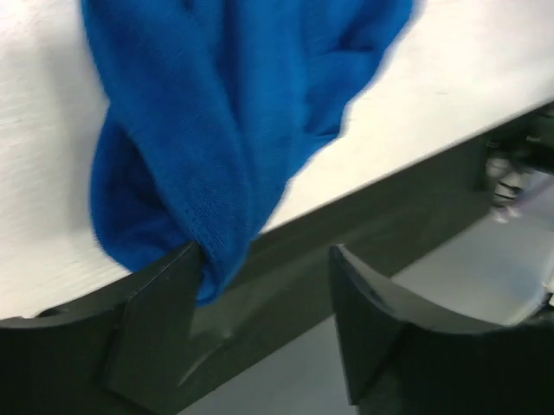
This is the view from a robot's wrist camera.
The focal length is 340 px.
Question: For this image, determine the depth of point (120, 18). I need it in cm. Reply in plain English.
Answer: Point (120, 18) sits about 13.8 centimeters away.

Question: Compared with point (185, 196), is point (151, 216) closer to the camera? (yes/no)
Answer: no

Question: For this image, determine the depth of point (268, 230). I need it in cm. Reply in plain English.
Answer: Its depth is about 25.4 centimeters.

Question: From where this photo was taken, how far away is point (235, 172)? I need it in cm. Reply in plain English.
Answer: It's 15.9 centimeters away.

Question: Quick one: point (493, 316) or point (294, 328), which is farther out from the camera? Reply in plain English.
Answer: I think point (493, 316).

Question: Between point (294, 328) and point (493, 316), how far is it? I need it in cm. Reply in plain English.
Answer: The distance is about 53.6 centimeters.

